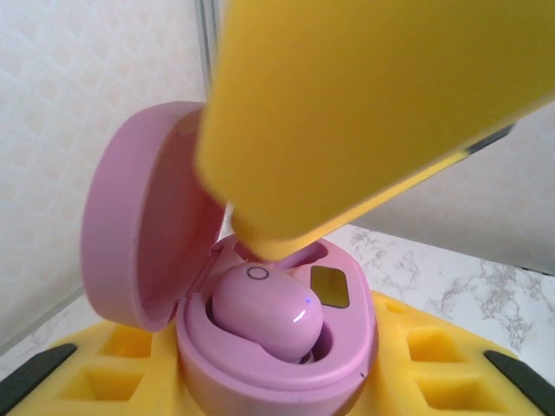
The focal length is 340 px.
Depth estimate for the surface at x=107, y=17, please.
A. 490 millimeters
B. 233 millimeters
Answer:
A
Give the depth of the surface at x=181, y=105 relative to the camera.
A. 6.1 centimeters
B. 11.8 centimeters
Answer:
A
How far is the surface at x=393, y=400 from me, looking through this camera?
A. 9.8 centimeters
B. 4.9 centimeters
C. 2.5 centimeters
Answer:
B
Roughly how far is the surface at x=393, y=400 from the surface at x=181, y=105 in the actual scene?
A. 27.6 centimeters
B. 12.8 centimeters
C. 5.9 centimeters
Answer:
C
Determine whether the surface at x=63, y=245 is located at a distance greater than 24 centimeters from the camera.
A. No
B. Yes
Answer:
B
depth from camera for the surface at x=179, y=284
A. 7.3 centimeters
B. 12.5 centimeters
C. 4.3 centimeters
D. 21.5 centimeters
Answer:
A
